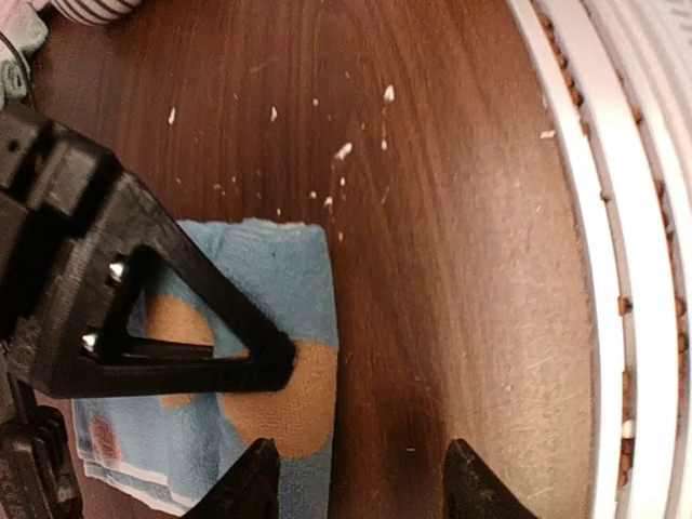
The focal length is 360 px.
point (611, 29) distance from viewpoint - 5 inches
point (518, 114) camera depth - 5 inches
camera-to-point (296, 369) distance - 5 inches
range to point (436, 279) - 5 inches
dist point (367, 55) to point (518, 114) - 3 inches
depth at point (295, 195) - 6 inches
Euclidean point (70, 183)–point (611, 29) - 9 inches
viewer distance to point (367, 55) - 6 inches
